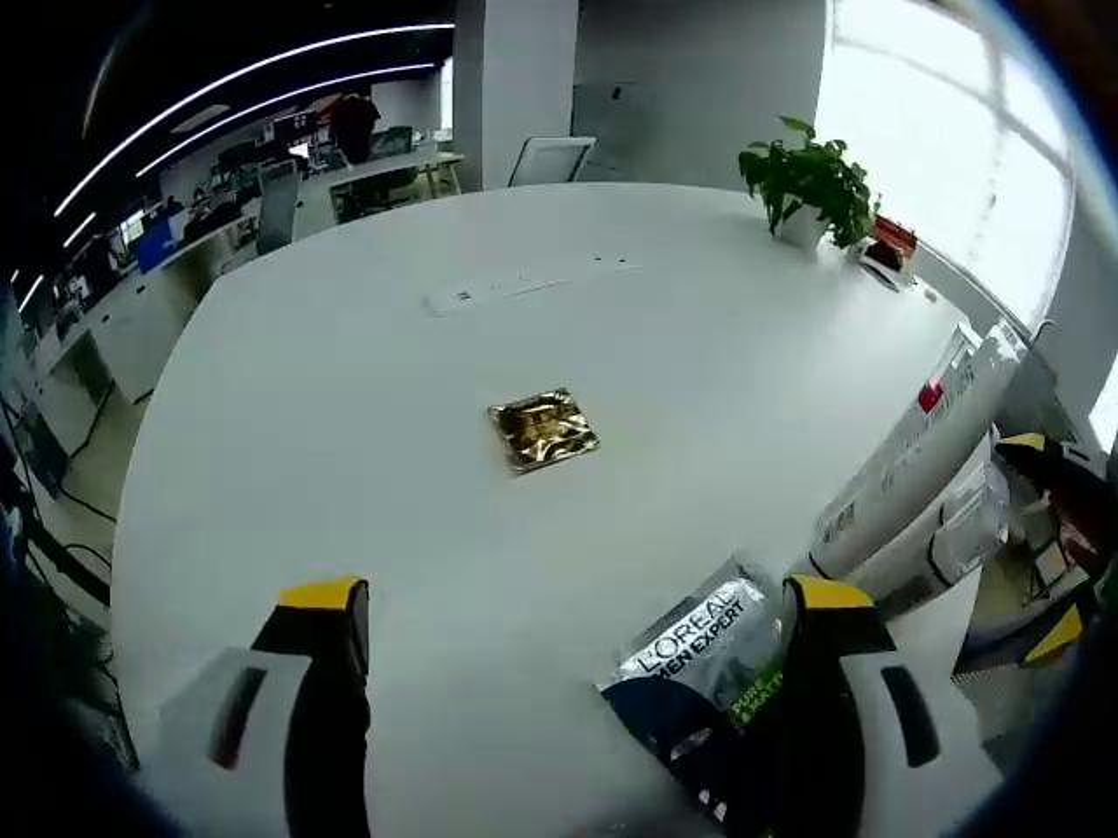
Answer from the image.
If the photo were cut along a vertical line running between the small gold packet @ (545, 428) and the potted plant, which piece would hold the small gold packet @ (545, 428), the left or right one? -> left
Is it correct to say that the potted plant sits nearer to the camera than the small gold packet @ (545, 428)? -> no
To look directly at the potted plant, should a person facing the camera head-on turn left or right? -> left
